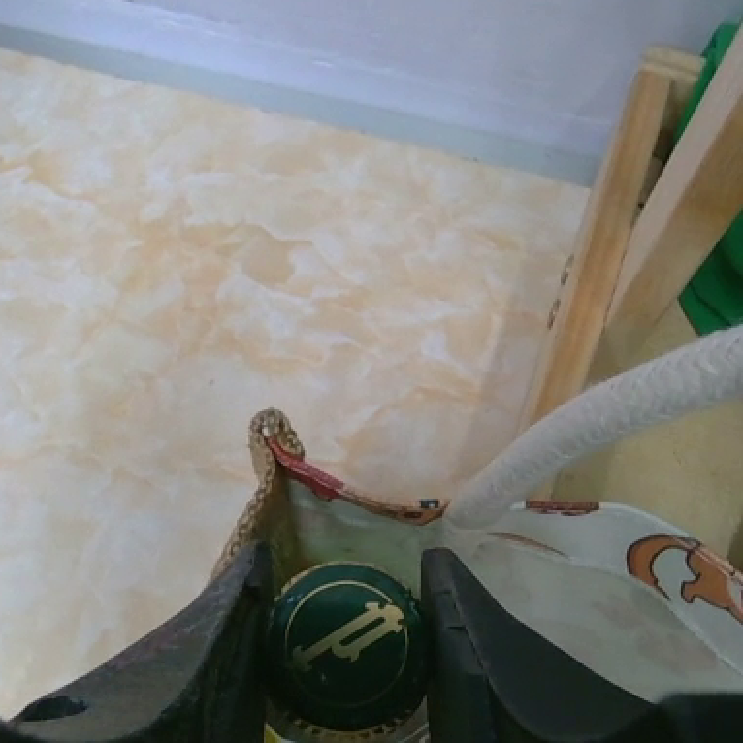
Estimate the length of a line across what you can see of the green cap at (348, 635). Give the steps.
Physical size ≈ 2.5 cm
Opposite edges: (348, 563), (348, 730)
Size in pixels = 730 − 563 = 167 px
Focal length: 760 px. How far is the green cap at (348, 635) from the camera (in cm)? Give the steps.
Depth = focal length × physical size ÷ size in pixels = 760 × 2.5 ÷ 167 = 11.4 cm
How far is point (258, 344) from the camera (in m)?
0.333
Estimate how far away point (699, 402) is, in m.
0.095
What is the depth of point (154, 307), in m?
0.338
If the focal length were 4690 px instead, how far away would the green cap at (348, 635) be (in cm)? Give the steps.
Depth = focal length × physical size ÷ size in pixels = 4690 × 2.5 ÷ 167 = 70.2 cm
